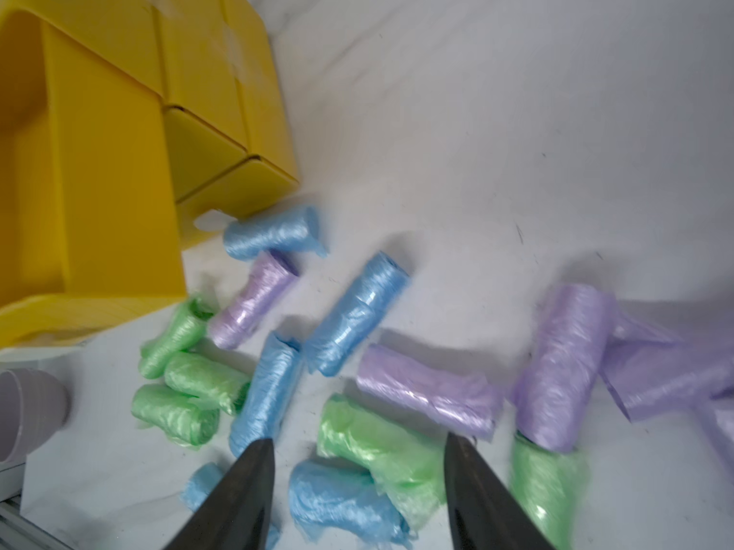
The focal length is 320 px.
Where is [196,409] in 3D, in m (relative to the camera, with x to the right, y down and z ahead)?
(-0.179, 0.130, 0.334)

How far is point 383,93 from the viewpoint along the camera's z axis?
1.026 ft

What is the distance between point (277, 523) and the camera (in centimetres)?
31.0

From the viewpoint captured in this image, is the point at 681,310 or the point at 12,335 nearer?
the point at 12,335

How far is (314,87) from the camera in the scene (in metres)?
0.346

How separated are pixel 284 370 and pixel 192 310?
138 millimetres

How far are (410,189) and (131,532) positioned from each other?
503 millimetres

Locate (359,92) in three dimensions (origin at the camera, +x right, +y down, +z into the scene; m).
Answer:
(-0.008, -0.171, 0.323)

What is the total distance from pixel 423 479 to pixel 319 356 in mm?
115

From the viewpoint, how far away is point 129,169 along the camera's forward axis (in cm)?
16.4

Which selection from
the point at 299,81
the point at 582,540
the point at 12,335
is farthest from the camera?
the point at 299,81

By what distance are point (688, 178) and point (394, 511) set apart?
0.945 feet

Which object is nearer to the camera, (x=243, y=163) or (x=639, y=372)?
(x=639, y=372)

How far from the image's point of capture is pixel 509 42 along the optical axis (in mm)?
269

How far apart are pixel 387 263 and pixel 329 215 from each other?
0.095m

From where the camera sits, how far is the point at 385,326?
288 mm

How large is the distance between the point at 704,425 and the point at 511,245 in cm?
14.1

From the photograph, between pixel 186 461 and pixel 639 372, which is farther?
pixel 186 461

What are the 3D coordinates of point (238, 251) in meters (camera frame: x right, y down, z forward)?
(-0.133, -0.023, 0.331)

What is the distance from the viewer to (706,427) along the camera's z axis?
0.182 metres

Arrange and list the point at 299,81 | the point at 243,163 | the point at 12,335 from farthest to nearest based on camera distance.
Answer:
the point at 299,81 → the point at 243,163 → the point at 12,335

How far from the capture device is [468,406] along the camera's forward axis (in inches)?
8.73

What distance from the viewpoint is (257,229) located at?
1.035 ft
